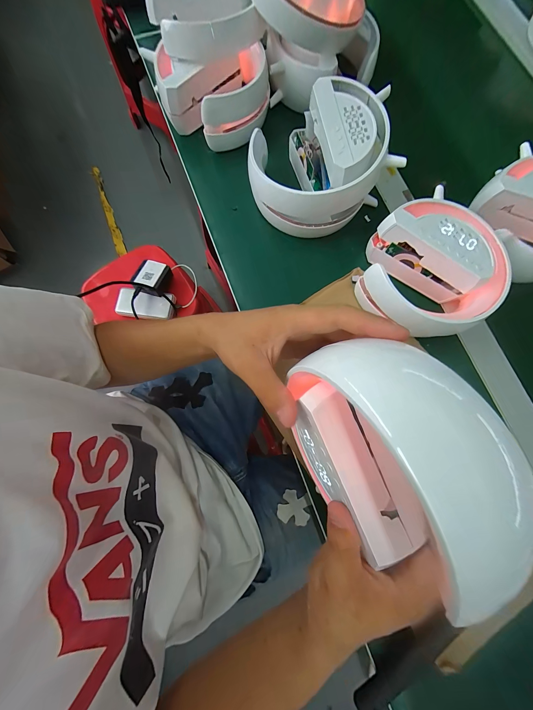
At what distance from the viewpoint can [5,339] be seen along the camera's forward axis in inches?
8.24

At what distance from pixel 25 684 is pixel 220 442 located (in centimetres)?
28.3

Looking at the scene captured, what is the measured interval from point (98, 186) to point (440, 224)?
1.52m

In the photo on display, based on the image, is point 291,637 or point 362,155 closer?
point 291,637

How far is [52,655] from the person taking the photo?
150 millimetres

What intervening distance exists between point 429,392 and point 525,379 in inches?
27.01

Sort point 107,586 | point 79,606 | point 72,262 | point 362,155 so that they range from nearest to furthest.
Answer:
point 79,606 → point 107,586 → point 362,155 → point 72,262

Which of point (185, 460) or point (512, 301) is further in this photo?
point (512, 301)

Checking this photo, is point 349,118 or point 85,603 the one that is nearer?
point 85,603

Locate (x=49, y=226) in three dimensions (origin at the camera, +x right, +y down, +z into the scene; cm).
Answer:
(-106.3, -62.9, 123.1)

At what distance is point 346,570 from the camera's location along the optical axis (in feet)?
0.55

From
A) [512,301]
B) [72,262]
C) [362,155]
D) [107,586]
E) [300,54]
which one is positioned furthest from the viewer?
[72,262]

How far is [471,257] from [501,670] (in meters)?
0.47

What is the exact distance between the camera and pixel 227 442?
1.365 ft

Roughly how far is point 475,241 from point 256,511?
46.3cm

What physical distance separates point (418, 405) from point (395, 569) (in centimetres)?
12.6

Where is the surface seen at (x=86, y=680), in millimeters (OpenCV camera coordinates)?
(-117, 213, 164)

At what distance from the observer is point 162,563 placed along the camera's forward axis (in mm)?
270

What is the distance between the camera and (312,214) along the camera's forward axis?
30.0 cm

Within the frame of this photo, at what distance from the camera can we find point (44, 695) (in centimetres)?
14.2

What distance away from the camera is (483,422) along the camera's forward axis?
121 mm

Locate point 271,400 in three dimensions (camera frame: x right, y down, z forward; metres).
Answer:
(0.004, 0.032, 0.176)

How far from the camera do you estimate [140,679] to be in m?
0.21
